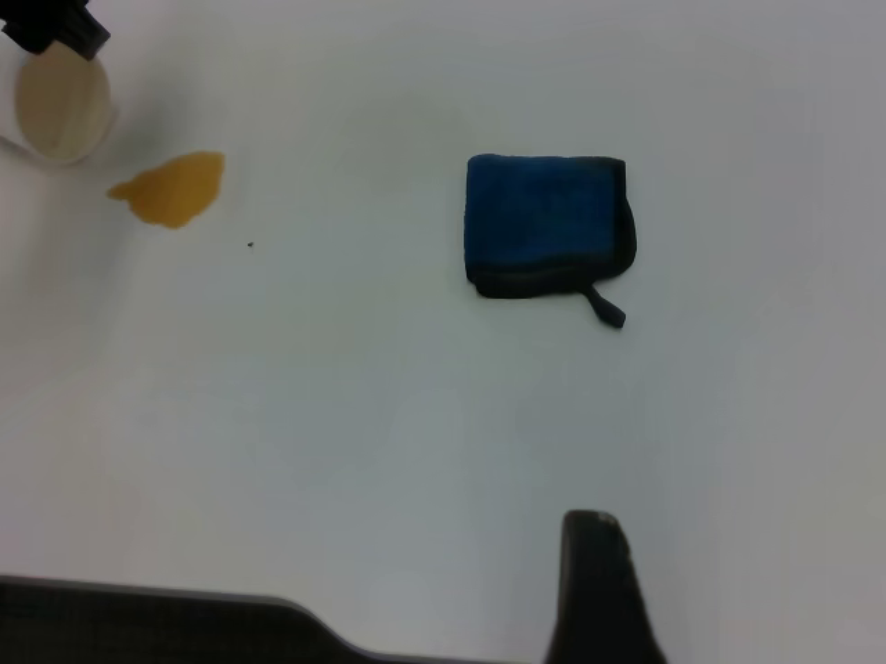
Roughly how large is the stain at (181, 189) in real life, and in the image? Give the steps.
Real size ≈ 7.1 cm
Endpoints: (134, 213), (223, 170)
Size in pixels = √((223 − 134)² + (213 − 170)²) = 99 px
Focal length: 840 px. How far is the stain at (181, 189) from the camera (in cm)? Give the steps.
Depth = focal length × real size ÷ size in pixels = 840 × 7.1 ÷ 99 = 60.2 cm
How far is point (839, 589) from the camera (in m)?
0.464
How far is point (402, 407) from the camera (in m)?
0.526
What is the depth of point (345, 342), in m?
0.551
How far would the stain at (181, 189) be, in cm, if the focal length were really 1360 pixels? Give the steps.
Depth = focal length × real size ÷ size in pixels = 1360 × 7.1 ÷ 99 = 97.5 cm
